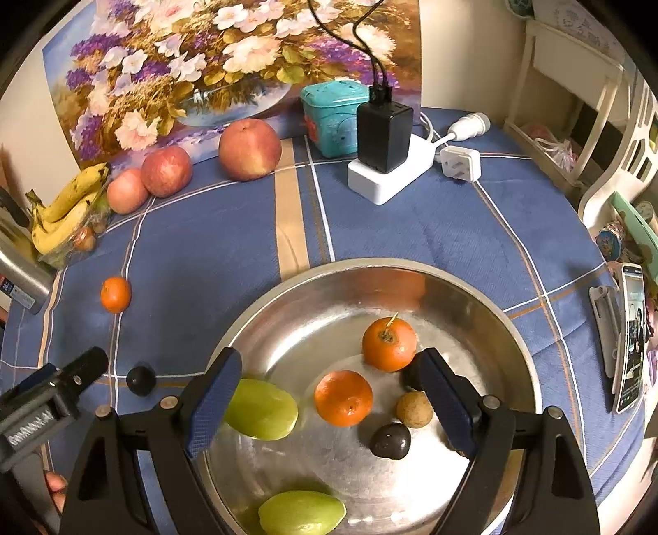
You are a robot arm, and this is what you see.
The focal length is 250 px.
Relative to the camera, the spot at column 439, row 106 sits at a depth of 37 cm.
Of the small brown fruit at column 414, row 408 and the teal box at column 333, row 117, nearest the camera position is the small brown fruit.
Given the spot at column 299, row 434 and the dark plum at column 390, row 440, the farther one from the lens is the spot at column 299, row 434.
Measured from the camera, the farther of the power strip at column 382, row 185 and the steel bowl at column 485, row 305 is the power strip.
